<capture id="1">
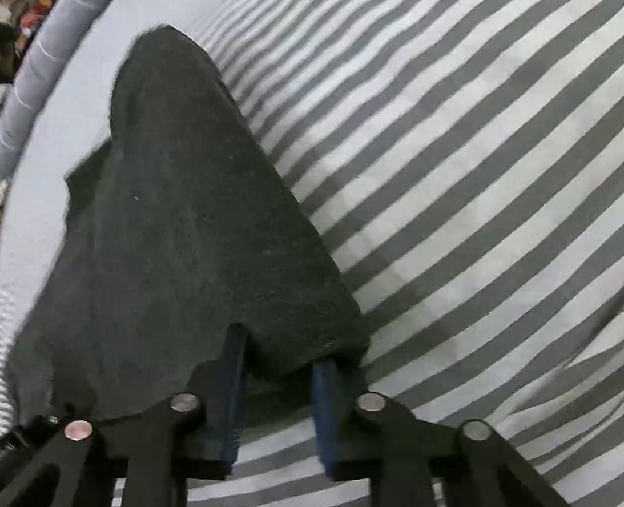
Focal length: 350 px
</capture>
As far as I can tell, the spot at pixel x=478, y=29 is 3.9 inches from the camera.
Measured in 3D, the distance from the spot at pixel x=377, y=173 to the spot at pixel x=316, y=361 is 2.5 inches.
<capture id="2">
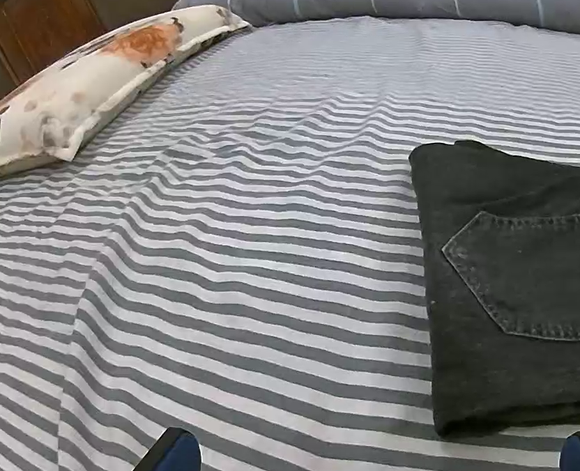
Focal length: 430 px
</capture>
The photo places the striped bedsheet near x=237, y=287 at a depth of 10.9 inches.
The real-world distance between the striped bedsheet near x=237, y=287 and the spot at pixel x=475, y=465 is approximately 7.1 inches.
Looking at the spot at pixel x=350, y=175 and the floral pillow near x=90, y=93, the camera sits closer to the spot at pixel x=350, y=175.
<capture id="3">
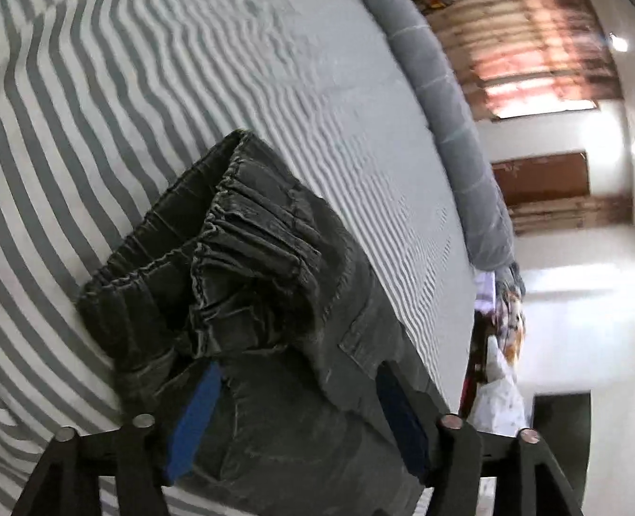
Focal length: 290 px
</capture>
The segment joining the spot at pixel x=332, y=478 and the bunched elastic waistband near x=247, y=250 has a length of 9.8 inches.
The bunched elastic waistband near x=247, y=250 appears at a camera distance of 5.0 inches.
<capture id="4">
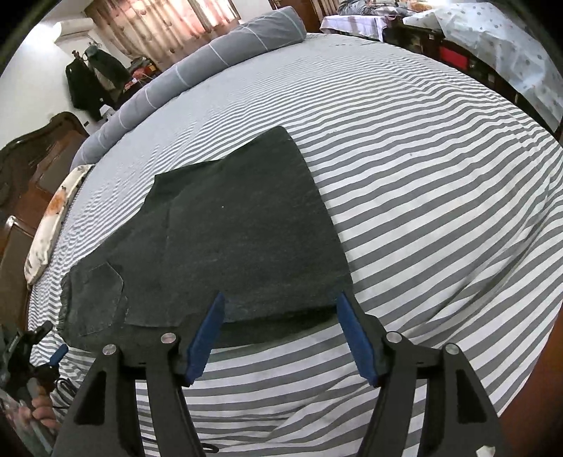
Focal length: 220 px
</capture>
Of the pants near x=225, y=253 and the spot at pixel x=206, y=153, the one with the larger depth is the spot at pixel x=206, y=153.
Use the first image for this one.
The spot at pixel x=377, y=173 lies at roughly 4.5 inches from the camera.
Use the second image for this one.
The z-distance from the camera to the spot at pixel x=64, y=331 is 11.0 inches.
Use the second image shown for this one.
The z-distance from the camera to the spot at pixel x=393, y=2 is 32.2 inches.
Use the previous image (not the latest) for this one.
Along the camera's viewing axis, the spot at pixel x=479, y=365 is 62.6 inches out.
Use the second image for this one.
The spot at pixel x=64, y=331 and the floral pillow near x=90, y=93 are 15.4 inches apart.
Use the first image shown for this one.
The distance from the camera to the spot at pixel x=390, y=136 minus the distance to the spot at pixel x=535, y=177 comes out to 1.1 inches.
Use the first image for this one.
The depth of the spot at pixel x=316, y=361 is 3.8 inches.
